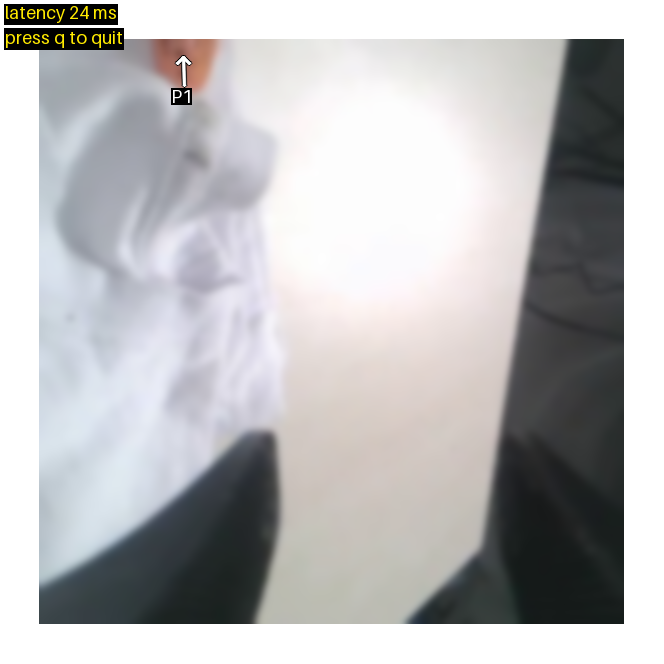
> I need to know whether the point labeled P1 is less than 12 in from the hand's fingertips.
Yes
